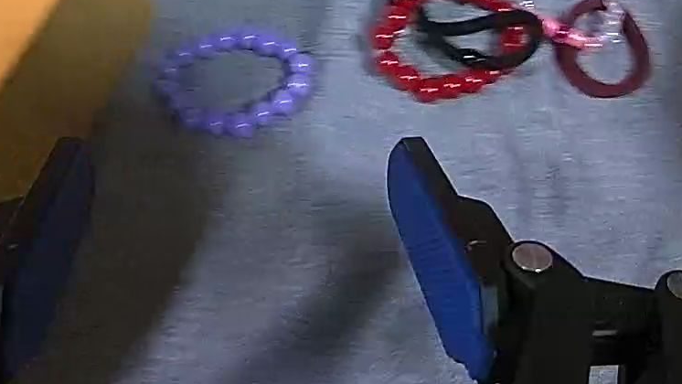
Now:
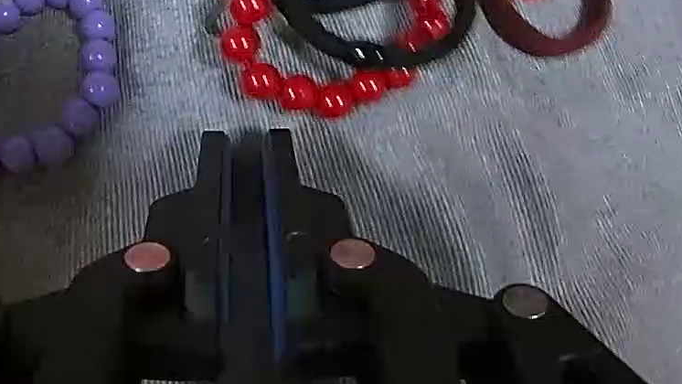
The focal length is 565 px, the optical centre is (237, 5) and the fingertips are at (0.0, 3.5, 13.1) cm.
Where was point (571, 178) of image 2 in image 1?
[591, 176]
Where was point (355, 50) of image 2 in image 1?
[463, 54]
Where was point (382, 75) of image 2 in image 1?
[476, 73]
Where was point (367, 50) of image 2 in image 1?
[470, 55]
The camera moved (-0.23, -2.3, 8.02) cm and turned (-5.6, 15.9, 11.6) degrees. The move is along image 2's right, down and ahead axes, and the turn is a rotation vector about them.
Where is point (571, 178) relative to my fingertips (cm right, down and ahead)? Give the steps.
Match in image 1: (591, 176)
Lens distortion: too large to triangulate
Estimated depth ~ 12.1 cm
Right of the camera ~ 8.5 cm
Down from the camera ~ 4.4 cm
From the fingertips = (right, down, depth) - fingertips = (8.5, 4.4, 12.1) - (0.0, 3.5, 13.1) = (8.5, 0.9, -1.0) cm
Would the fingertips close on that exact spot? no
